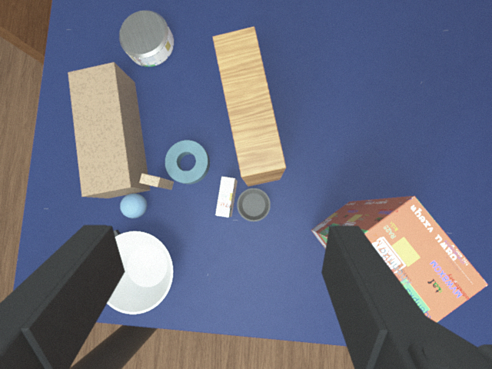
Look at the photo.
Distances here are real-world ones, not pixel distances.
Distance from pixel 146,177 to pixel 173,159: 0.06m
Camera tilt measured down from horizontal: 83 degrees
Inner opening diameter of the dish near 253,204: 0.05m
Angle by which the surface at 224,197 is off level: 0 degrees
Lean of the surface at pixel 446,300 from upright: 90 degrees
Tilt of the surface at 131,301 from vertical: 27 degrees
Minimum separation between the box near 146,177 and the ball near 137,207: 0.02m
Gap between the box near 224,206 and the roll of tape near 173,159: 0.03m
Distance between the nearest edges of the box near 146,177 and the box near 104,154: 0.01m
